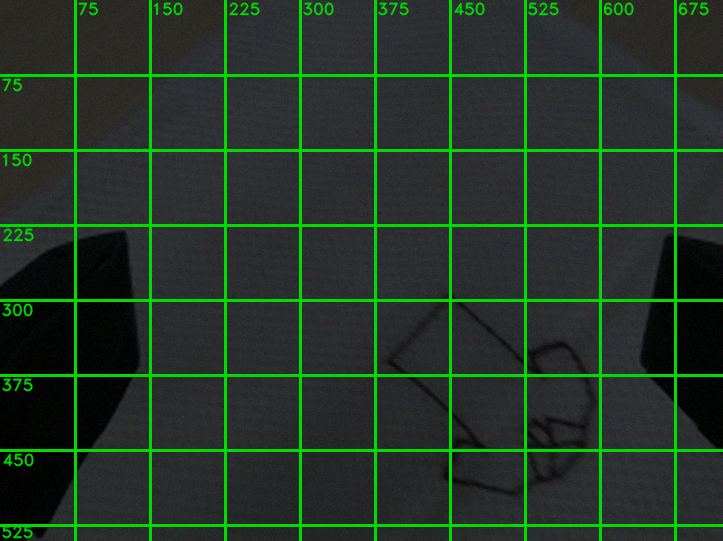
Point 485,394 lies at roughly 8.0 inches from the camera.
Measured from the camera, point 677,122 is 9.5 inches away.
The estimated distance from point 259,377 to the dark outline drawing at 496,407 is 3.2 inches.
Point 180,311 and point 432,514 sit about 4.4 inches from each other.
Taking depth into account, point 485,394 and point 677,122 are 5.5 inches apart.
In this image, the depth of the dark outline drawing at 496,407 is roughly 7.9 inches.
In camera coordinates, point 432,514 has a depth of 7.5 inches.
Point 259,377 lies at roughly 8.1 inches from the camera.
